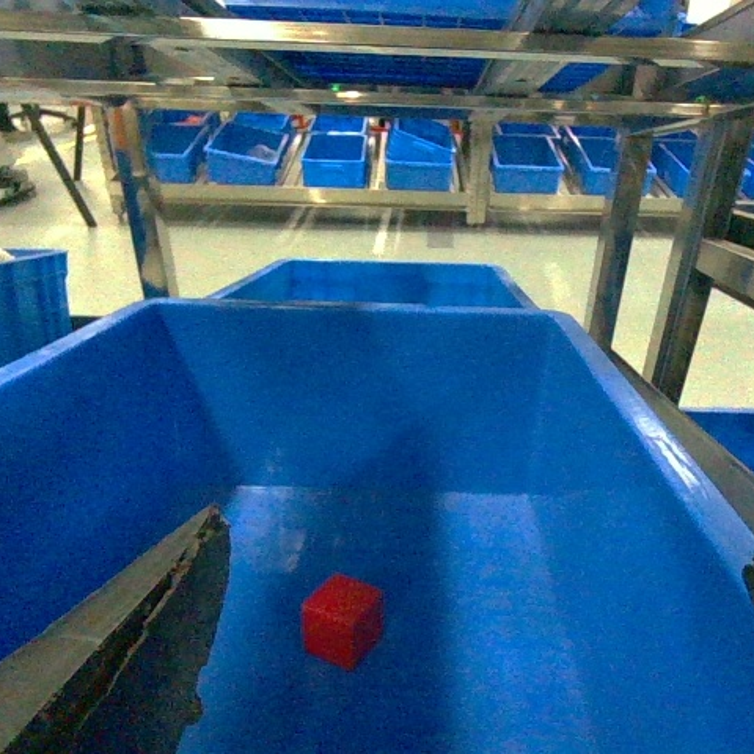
the red magnetic block up/down from approach axis (gripper frame): 225 millimeters down
fingertip plane to the red magnetic block: 172 millimeters
L/R offset to the red magnetic block: 65 millimeters left
